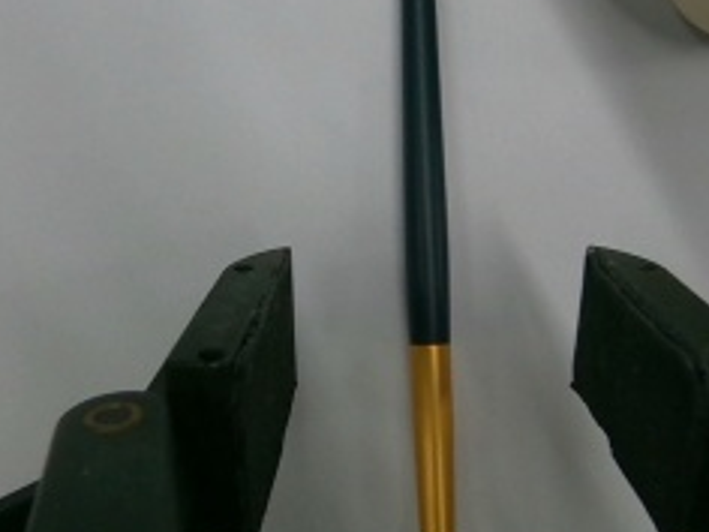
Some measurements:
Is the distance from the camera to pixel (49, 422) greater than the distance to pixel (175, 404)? yes
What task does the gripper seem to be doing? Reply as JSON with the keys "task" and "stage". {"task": "picking up a thin stick-like object", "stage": "jaws open on either side of it, not yet gripping"}
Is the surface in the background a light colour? Yes, it's light grey.
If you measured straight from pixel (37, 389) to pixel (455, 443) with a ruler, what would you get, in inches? 3.0
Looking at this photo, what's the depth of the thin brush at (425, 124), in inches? 4.7
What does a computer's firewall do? It filters network traffic.
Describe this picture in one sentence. A thin rod, dark on its upper part and gold on its lower part, lies on a pale grey surface between the two open black jaws of a gripper.
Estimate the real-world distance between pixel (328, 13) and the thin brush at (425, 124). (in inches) 1.1
